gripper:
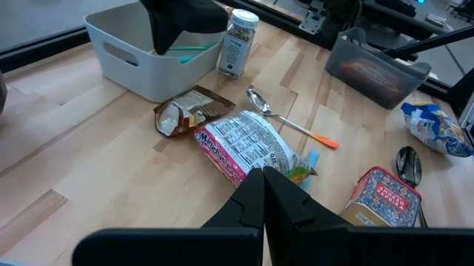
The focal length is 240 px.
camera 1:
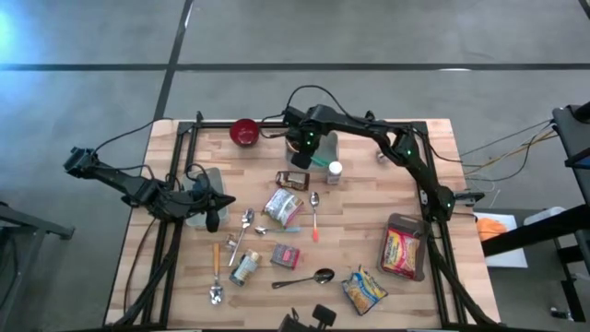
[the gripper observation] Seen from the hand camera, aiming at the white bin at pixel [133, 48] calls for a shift up.
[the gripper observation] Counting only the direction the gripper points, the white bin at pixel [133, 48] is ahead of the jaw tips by 21.3 centimeters.
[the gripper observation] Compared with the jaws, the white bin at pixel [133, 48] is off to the left.
